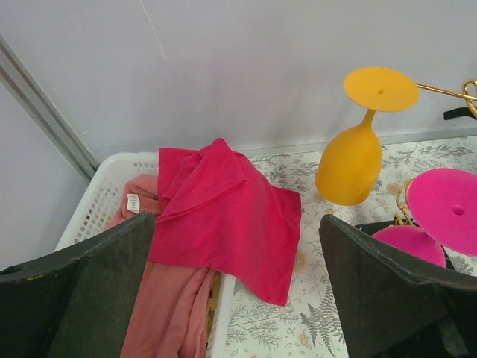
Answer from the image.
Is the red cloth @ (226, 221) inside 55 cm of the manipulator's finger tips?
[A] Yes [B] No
A
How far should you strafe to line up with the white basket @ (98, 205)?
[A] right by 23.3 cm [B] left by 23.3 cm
B
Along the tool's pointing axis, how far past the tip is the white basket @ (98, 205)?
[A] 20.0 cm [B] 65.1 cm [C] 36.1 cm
A
